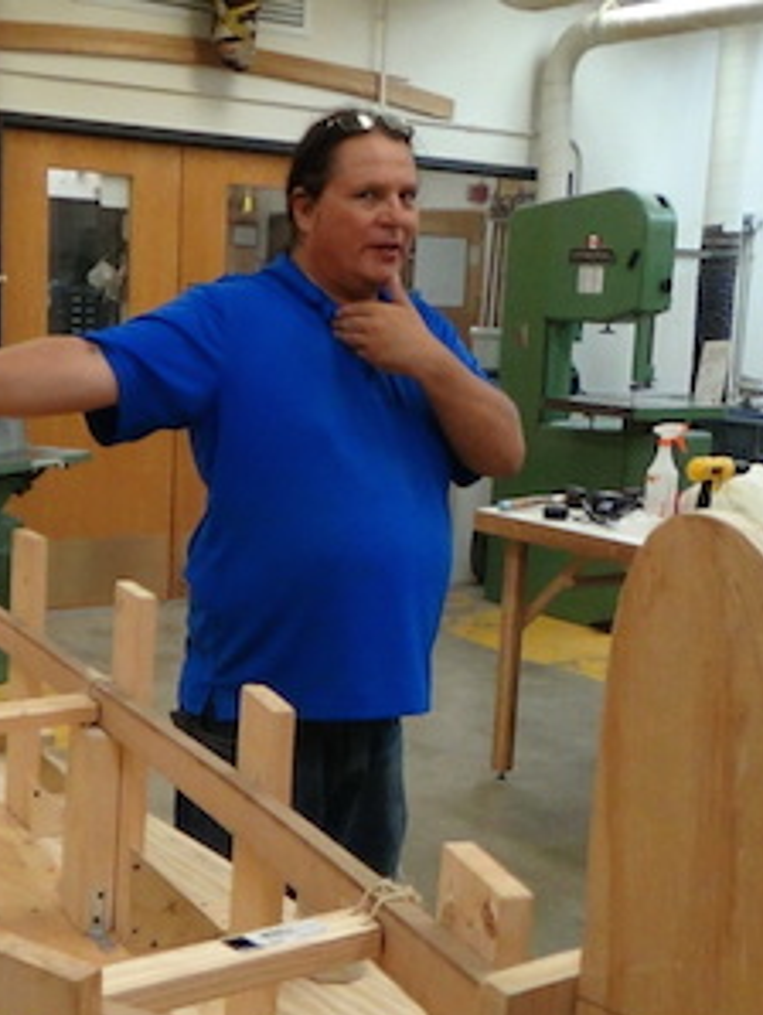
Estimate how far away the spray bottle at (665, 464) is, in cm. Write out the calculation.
Edges: (670, 422), (658, 517)
Actual size ≈ 27.1 cm
Apparent size = √((670 - 658)² + (517 - 422)²) = 96 px
Focal length ≈ 1430 px
Distance = focal length · actual size / apparent size = 1430 · 27.1 / 96 = 403.7 cm
